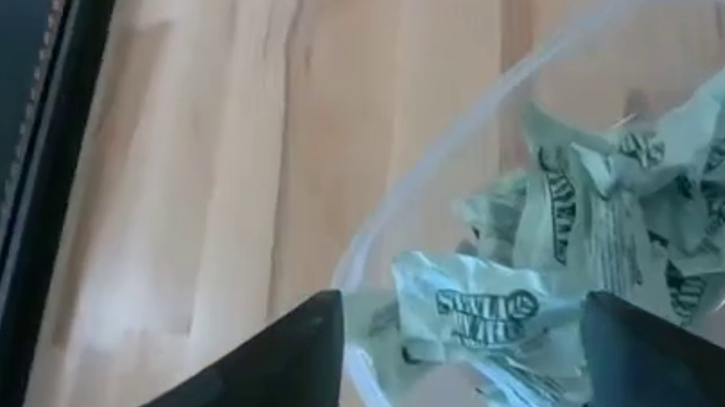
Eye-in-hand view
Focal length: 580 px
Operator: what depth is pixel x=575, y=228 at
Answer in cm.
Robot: 14.4 centimeters
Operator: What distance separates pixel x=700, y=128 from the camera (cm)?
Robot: 14.6 centimeters
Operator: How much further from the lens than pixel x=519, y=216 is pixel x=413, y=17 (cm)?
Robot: 8.7 centimeters
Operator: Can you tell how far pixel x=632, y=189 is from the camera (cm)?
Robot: 14.5 centimeters
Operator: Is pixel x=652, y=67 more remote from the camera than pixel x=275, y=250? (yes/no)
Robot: no
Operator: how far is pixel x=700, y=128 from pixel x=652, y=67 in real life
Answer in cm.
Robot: 5.0 centimeters
